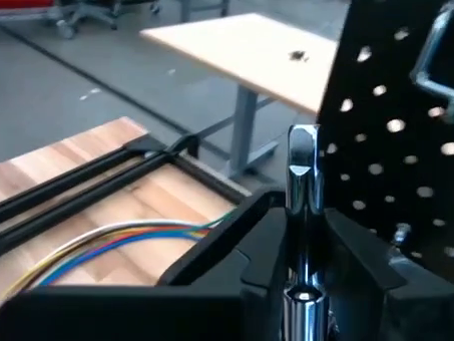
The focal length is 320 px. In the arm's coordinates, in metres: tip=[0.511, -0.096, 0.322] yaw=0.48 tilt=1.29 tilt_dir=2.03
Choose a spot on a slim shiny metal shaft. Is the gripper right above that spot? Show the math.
Slim shiny metal shaft: at (301, 171)
Spot straight below the gripper: (304, 216)
Error right in the picture ~ -0.004 m
Error up in the picture ~ -0.004 m
Picture right, in the arm's axes = (cos(yaw), sin(yaw)) = (cos(0.48), sin(0.48)) = (0.887, 0.462)
Picture up, in the arm's axes = (-sin(yaw), cos(yaw)) = (-0.462, 0.887)
Move = error right * picture right + error up * picture up = -0.004 * (0.887, 0.462) + (-0.004) * (-0.462, 0.887) = (-0.002, -0.005) m
Target = tip + move = (0.511, -0.096) + (-0.002, -0.005) = (0.509, -0.101) m
Distance to move = sqrt((-0.002)**2 + (-0.005)**2) = 0.005 m
Lined up (within 0.02 m)? 0.005 < 0.02, so yes
